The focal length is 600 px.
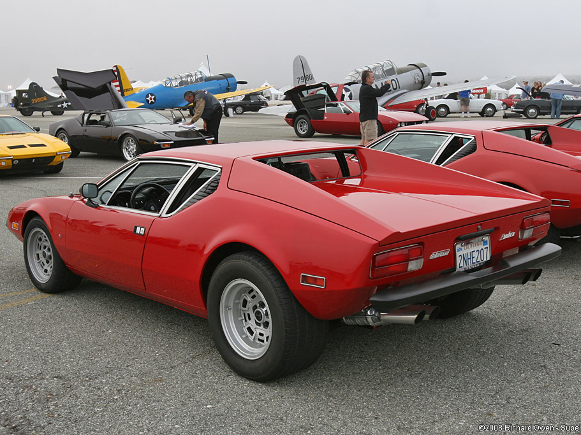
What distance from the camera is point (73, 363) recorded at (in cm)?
355

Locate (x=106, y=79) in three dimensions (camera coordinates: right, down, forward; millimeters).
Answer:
(-6349, -4768, 20478)

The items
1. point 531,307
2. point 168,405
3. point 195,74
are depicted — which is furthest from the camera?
point 195,74

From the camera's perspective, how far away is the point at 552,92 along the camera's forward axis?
3240 cm

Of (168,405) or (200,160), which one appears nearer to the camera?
(168,405)

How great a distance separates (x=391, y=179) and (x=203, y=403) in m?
2.01

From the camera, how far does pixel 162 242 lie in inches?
145

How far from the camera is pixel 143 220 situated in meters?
3.87

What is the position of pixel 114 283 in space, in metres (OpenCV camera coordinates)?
(-1.25, 0.47, 4.23)

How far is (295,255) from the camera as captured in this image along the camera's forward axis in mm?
2967

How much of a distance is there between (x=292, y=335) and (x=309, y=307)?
0.59 ft

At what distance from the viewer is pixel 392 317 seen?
3003mm

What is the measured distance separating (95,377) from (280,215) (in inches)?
55.8

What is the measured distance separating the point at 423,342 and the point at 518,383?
2.27 ft

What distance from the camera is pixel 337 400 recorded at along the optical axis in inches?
120

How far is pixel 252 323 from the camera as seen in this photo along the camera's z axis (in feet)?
10.9

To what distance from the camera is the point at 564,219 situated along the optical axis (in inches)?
210

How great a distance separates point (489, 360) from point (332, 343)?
942 millimetres

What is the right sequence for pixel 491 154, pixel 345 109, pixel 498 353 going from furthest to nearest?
pixel 345 109 → pixel 491 154 → pixel 498 353

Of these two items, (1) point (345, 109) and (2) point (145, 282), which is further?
(1) point (345, 109)

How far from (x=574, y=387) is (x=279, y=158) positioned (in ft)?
7.32

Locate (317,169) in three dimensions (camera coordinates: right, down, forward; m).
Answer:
(0.21, -0.37, 4.60)
